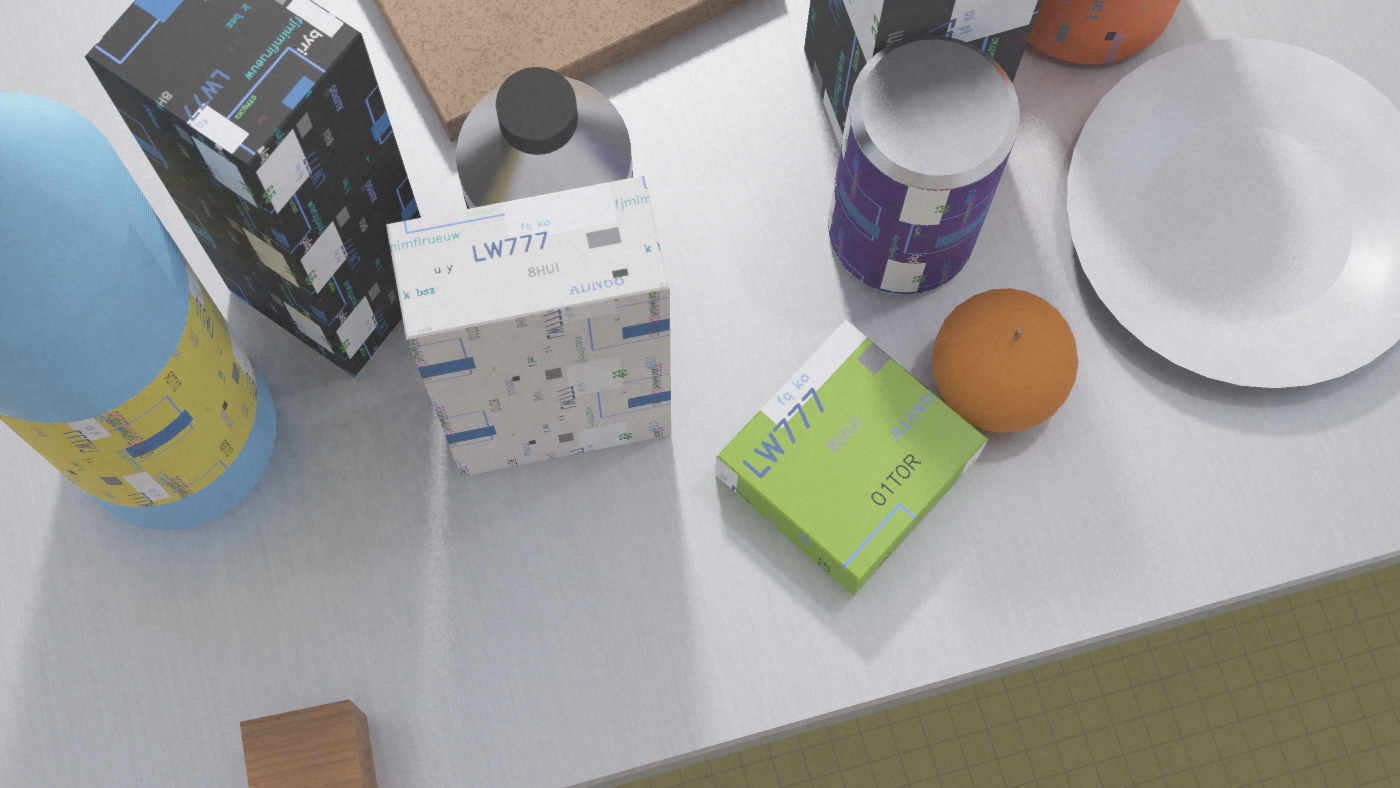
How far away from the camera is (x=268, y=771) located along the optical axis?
743mm

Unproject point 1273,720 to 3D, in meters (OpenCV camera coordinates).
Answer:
(0.491, 0.279, 1.653)

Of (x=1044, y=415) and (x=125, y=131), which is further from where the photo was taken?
(x=125, y=131)

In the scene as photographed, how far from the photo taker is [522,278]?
2.172 ft

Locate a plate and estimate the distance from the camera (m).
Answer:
(1244, 212), 0.861 m

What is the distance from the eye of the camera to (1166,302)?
0.84 metres

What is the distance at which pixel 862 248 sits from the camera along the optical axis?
0.82 m

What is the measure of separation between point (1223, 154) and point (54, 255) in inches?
20.51

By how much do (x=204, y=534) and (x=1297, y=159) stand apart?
0.51m

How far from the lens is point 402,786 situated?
2.573ft

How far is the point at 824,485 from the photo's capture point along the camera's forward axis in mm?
794

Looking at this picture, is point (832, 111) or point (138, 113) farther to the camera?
point (832, 111)

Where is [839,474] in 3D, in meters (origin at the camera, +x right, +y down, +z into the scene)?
(0.057, 0.033, 0.795)

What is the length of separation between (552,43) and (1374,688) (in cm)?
110.5

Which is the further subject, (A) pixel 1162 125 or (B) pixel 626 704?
(A) pixel 1162 125

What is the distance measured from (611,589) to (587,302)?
188 millimetres

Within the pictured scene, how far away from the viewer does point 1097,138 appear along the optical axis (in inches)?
33.79

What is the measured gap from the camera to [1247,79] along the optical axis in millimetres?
872
